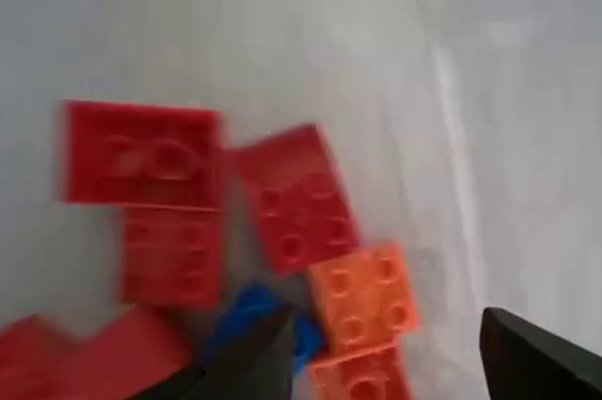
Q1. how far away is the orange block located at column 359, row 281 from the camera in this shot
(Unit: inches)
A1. 6.0 inches

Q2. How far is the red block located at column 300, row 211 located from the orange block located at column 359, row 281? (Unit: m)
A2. 0.030 metres

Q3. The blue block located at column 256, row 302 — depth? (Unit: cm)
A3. 15.4 centimetres

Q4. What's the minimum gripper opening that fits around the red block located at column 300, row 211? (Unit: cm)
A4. 3.1 centimetres

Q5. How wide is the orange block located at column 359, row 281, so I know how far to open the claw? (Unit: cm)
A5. 3.2 centimetres

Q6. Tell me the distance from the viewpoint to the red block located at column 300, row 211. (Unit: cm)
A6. 15.2 centimetres

